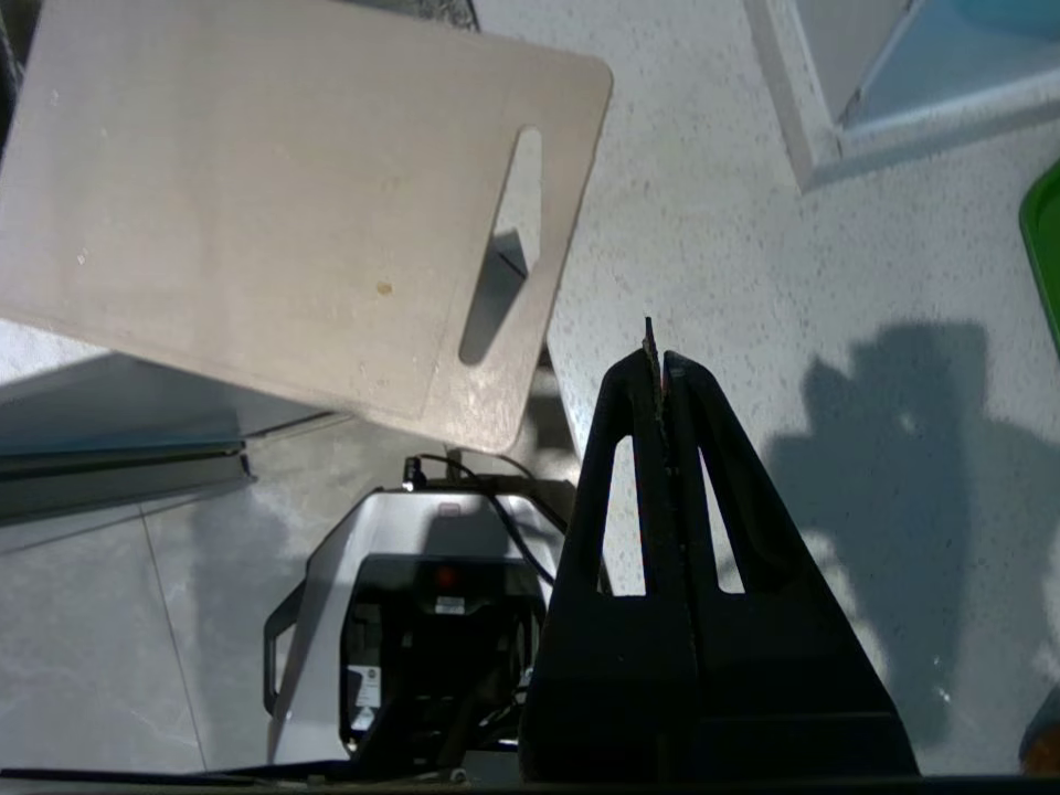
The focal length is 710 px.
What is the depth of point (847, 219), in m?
0.42
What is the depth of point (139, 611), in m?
1.40
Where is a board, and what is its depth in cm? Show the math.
Pixel: (271, 211)
Opposite edges: (15, 115), (564, 262)
Size in pixels = √((564 − 15)² + (262 − 115)²) = 568 px
Real size ≈ 37.7 cm
Distance = focal length × real size ÷ size in pixels = 710 × 37.7 ÷ 568 = 47.1 cm
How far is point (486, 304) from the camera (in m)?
0.44
